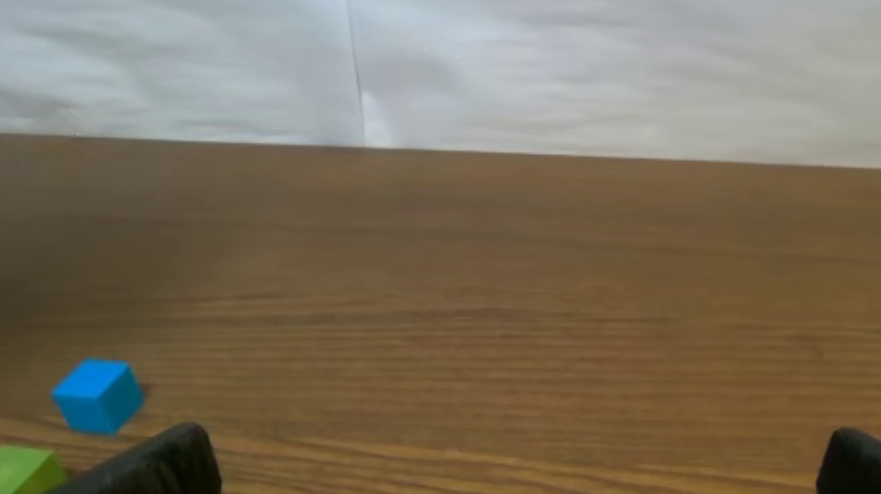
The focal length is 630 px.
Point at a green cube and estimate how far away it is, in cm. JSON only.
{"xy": [20, 472], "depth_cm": 27.2}
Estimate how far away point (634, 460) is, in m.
0.312
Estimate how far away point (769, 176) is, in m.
0.593
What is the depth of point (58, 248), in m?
0.486
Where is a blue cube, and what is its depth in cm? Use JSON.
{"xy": [96, 395], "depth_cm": 31.6}
